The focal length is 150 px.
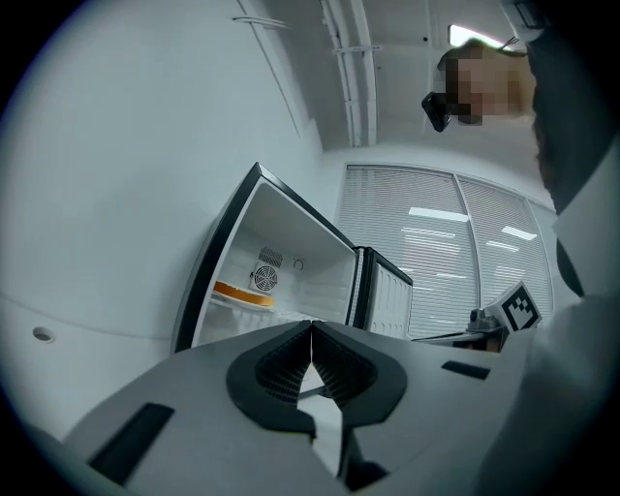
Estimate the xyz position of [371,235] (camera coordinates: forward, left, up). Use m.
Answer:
(1.135, -0.505, 0.104)

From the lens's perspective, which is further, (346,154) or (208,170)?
(346,154)

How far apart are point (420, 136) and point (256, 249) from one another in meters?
2.041

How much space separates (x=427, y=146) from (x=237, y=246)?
1957 millimetres

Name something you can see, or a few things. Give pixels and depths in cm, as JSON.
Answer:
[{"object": "open fridge", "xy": [282, 253], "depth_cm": 52.7}, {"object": "sandwich plate", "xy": [242, 292], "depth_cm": 24.6}]

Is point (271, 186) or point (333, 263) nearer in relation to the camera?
point (271, 186)

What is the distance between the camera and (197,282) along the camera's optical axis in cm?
17.3

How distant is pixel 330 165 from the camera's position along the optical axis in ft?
4.634

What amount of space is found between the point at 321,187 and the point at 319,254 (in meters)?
1.027

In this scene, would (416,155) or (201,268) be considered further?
(416,155)

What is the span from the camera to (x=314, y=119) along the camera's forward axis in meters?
1.220

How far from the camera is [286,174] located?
881mm

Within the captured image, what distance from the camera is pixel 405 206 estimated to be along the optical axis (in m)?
1.107

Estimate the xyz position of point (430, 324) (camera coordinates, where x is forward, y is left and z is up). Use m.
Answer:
(0.802, -0.869, -0.543)

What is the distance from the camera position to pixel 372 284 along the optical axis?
1.399 ft

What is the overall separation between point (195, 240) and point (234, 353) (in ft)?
1.662

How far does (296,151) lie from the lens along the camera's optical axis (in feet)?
3.210

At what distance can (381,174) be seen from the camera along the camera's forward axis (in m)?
1.259
